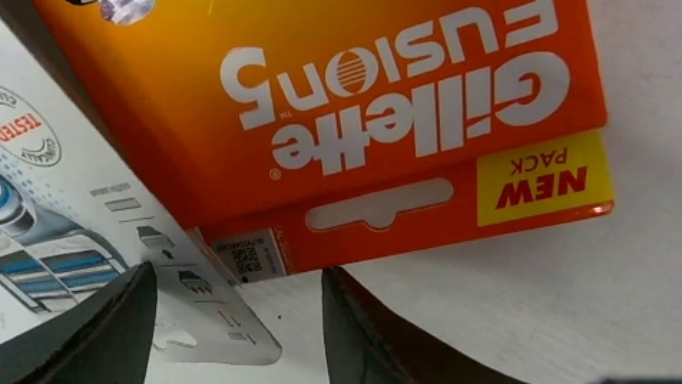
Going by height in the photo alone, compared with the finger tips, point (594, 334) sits lower.
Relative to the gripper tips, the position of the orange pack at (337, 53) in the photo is higher.
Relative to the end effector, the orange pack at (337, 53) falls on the right.
